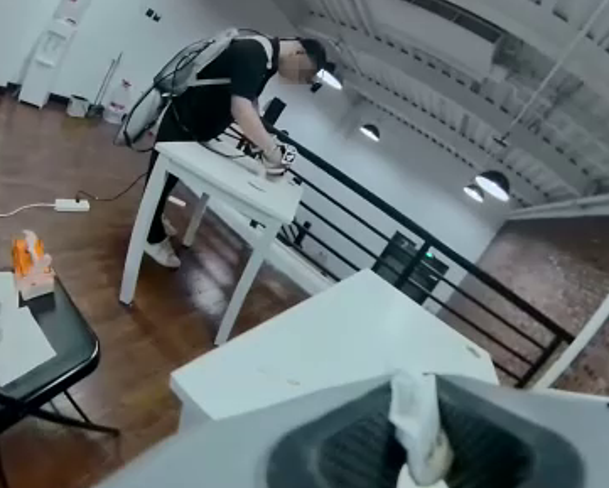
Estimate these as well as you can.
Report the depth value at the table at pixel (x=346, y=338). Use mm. about 503 mm
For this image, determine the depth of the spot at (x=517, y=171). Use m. about 3.320 m
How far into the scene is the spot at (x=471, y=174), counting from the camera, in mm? about 3833 mm
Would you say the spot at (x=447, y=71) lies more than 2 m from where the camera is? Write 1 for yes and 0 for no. 1
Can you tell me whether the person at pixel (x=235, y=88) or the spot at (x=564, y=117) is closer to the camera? the person at pixel (x=235, y=88)
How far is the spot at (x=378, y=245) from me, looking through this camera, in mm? about 5297 mm
